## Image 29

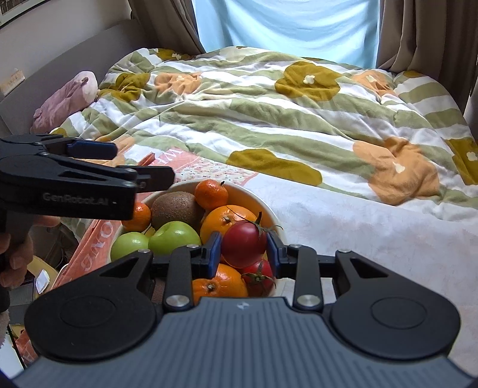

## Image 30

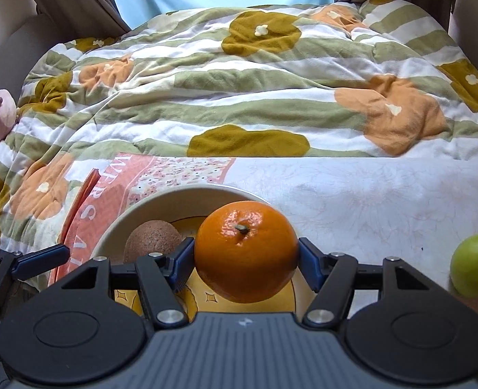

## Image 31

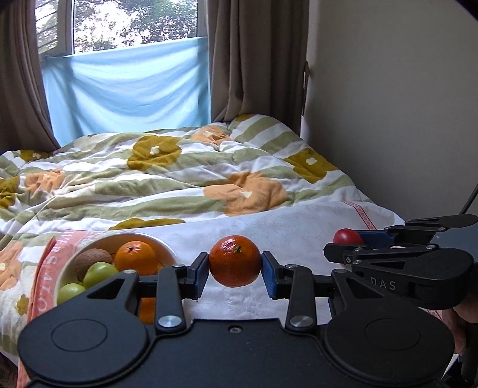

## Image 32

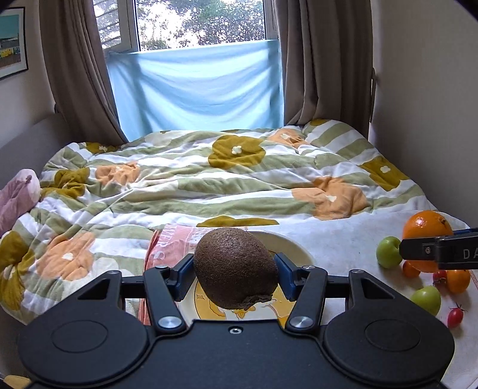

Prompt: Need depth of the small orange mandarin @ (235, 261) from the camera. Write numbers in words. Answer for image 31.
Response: fourteen centimetres

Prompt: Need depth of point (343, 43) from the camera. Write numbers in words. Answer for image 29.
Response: one hundred four centimetres

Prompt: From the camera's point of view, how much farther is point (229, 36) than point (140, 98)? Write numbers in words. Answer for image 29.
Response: thirty-nine centimetres

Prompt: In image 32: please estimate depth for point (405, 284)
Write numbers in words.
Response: twenty-eight centimetres

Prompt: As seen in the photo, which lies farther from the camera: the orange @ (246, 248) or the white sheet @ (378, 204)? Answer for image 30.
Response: the white sheet

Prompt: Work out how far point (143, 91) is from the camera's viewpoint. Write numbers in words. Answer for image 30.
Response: sixty-seven centimetres

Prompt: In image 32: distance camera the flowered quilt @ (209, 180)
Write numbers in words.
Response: eighty-six centimetres

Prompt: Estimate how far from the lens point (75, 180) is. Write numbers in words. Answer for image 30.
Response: fifty-nine centimetres

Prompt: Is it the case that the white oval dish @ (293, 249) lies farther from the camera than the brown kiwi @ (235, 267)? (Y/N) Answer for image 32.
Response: Y

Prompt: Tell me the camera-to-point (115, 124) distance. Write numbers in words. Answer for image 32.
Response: one hundred twenty-nine centimetres

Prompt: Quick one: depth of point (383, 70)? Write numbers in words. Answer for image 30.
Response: fifty-five centimetres

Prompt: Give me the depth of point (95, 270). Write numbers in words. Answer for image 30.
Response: eight centimetres

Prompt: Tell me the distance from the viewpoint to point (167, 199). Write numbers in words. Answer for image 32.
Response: eighty-three centimetres

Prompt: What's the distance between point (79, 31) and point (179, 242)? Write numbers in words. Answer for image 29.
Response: one hundred forty-eight centimetres

